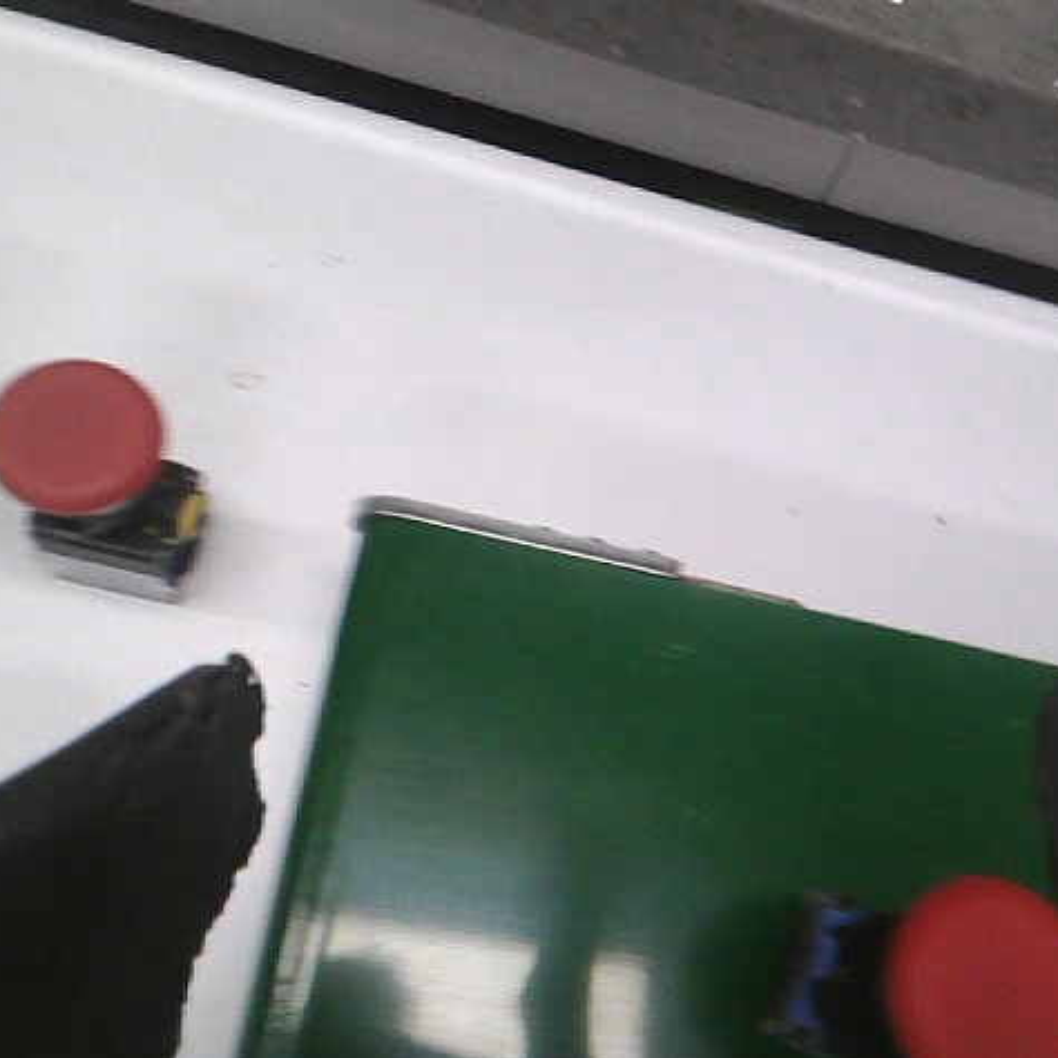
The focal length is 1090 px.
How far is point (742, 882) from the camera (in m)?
0.249
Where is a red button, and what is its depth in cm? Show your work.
Pixel: (72, 429)
Edge pixels: (74, 360), (74, 514)
Apparent size = 514 - 360 = 154 px
Real size ≈ 3.7 cm
Depth = focal length * real size / apparent size = 1090 * 3.7 / 154 = 26.2 cm
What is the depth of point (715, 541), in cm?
35.6
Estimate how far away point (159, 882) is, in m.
0.082
